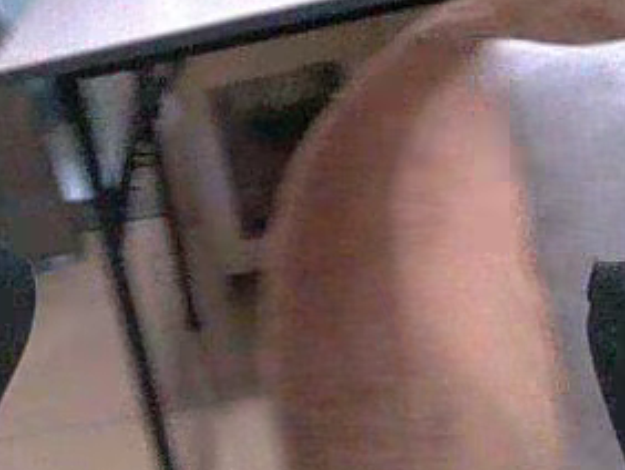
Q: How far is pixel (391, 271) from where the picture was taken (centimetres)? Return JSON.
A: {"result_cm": 53.7}
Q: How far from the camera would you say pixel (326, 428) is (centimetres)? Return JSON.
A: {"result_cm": 49.3}
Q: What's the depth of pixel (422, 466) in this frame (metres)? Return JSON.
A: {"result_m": 0.495}
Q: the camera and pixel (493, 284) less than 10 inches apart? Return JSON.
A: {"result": false}
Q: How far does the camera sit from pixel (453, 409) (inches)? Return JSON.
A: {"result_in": 20.5}
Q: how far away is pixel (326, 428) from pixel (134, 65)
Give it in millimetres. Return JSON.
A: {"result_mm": 457}
